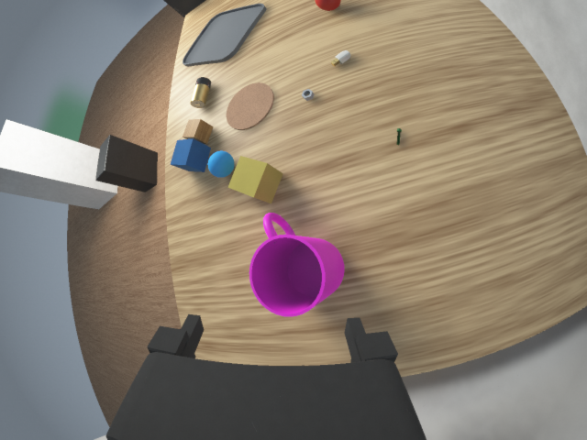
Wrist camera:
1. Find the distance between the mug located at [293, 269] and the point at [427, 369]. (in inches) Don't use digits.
Nine inches
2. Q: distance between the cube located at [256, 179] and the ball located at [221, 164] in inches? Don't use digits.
Three inches
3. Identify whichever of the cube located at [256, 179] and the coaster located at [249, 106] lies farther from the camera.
The coaster
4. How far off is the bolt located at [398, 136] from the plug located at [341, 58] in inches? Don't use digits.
Six inches
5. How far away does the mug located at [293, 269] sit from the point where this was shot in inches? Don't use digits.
Twelve inches
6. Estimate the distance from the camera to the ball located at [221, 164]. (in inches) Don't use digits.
Thirteen inches
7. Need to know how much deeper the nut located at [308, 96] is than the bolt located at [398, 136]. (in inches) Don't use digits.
Two inches
